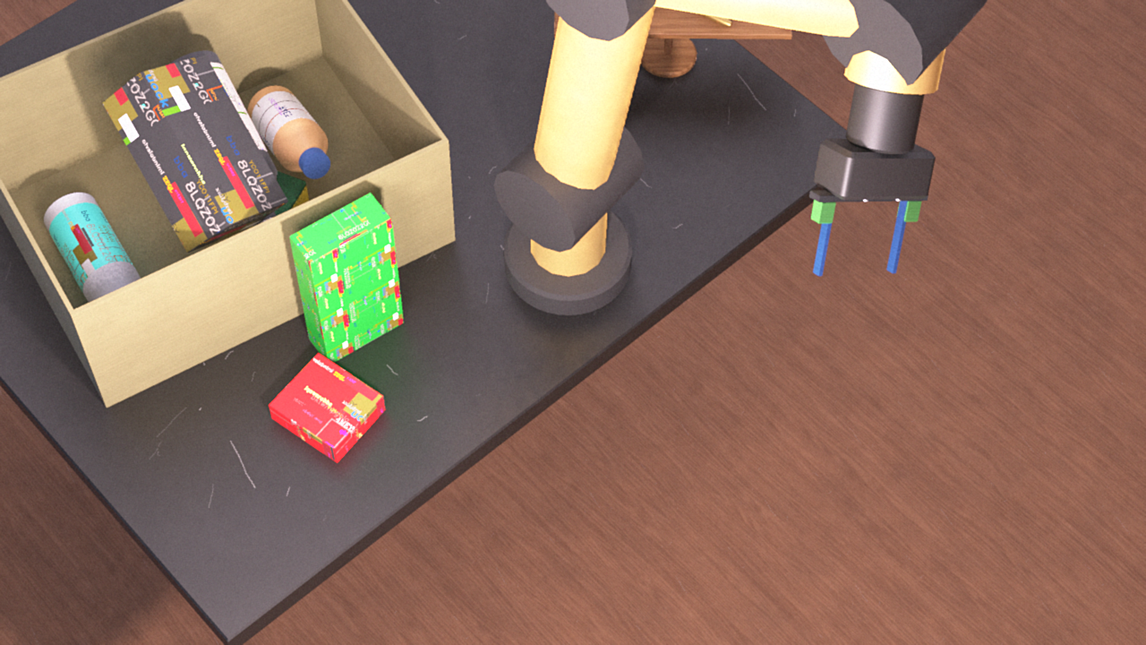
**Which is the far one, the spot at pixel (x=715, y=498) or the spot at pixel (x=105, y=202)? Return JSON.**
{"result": "spot at pixel (x=715, y=498)"}

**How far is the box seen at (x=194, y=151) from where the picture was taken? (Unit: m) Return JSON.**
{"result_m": 1.82}

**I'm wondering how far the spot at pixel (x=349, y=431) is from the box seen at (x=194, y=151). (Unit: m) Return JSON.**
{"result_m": 0.31}

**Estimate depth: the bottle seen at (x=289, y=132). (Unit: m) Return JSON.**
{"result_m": 1.98}

